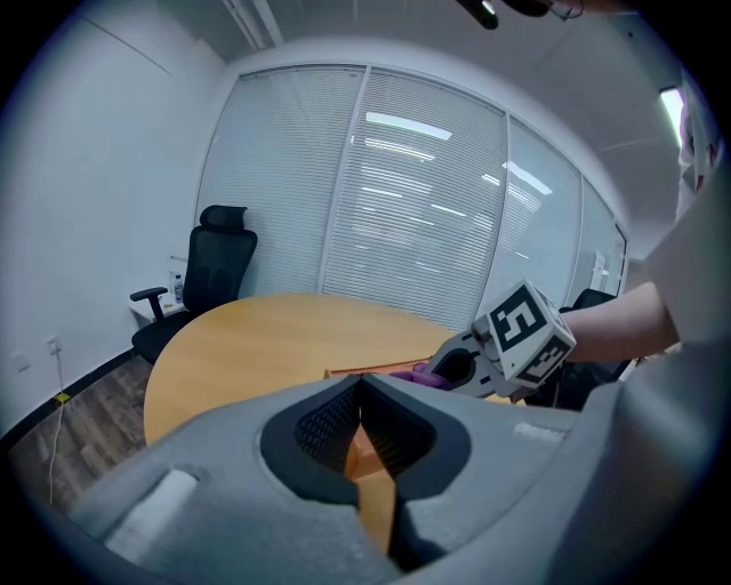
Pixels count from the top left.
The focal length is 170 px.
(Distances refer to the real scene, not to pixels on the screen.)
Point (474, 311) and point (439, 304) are 31cm apart.
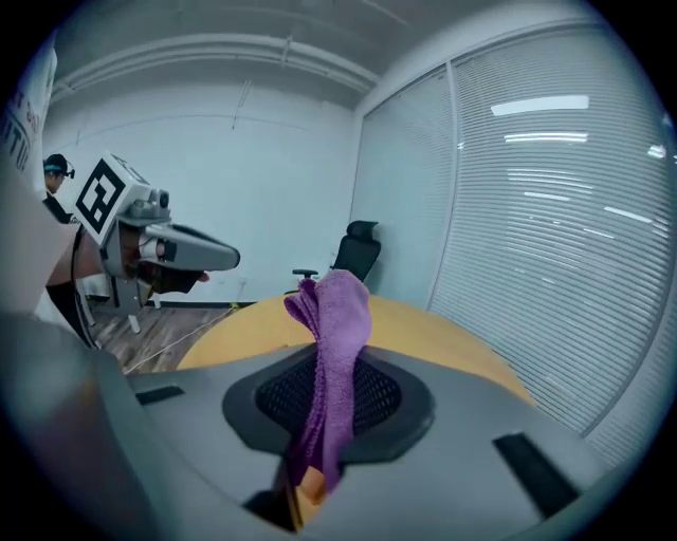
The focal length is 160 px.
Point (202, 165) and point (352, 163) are 167cm apart.
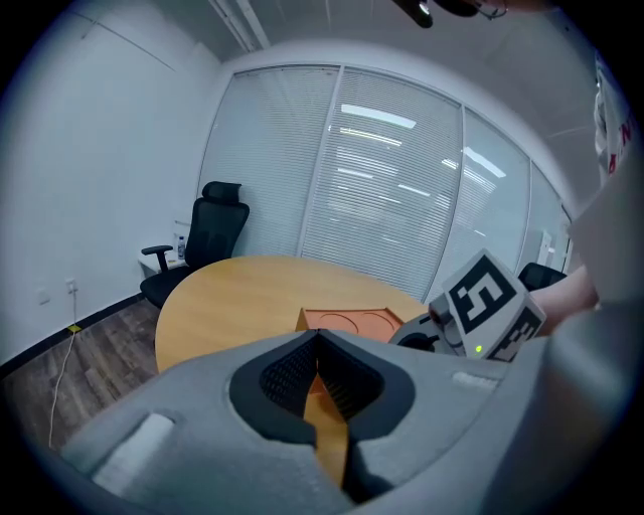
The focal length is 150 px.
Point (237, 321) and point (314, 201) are 96cm apart.
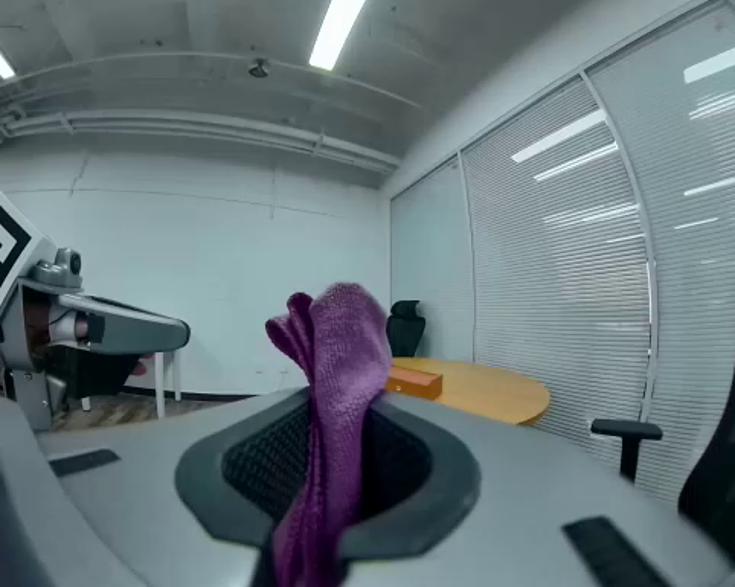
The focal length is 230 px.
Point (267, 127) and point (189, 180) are 109cm apart.
